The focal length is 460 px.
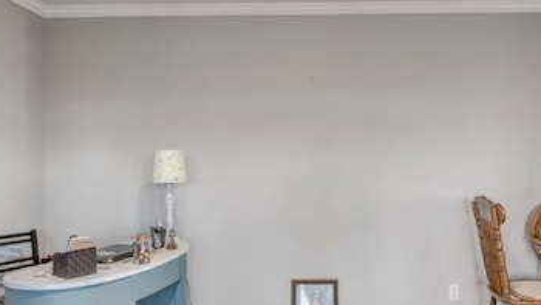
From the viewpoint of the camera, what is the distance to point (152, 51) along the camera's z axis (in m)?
3.65

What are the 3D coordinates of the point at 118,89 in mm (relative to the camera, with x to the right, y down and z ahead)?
(-1159, -486, 3669)

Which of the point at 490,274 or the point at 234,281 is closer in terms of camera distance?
the point at 490,274

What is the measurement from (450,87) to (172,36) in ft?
7.10

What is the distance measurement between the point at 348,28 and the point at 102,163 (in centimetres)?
215

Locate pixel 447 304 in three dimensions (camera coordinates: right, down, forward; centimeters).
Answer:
(136, 116, 346)

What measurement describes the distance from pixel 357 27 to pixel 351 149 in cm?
93

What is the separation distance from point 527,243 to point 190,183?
102 inches

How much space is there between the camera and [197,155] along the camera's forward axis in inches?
142

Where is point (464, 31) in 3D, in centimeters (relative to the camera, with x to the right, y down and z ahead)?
(148, -91, 344)

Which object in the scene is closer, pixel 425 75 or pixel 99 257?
pixel 99 257

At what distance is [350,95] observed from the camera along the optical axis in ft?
11.6

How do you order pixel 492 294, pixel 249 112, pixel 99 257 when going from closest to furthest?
pixel 99 257 → pixel 492 294 → pixel 249 112

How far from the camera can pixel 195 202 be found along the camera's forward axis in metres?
3.61

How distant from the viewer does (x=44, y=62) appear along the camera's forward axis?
3702 mm

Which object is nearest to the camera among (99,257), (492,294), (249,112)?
(99,257)

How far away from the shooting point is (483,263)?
3379 millimetres

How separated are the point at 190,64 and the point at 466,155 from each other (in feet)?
7.27

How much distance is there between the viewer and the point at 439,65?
11.4ft

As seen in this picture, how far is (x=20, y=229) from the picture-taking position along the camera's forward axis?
3.44 meters

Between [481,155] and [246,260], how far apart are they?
1.97 meters

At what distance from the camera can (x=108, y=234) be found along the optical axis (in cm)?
368

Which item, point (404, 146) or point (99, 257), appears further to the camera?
point (404, 146)
